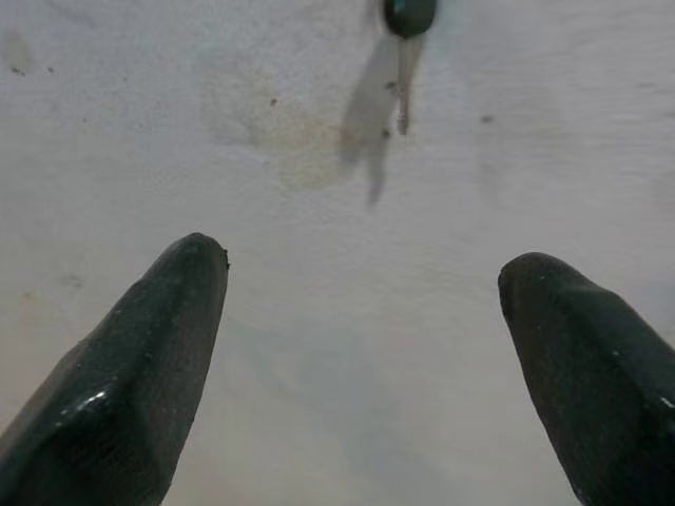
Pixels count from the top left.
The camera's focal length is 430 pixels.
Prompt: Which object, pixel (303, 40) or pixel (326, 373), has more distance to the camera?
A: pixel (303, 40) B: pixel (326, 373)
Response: B

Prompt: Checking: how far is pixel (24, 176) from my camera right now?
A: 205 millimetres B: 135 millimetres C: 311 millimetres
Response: C

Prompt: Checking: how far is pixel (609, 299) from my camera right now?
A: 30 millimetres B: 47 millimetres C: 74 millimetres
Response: C

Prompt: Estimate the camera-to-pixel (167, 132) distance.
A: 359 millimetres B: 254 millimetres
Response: B

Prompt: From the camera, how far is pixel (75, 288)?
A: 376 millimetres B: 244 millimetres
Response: A

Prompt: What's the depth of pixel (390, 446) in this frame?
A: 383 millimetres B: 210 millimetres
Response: A

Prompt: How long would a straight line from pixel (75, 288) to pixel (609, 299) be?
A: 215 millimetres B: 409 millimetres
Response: B

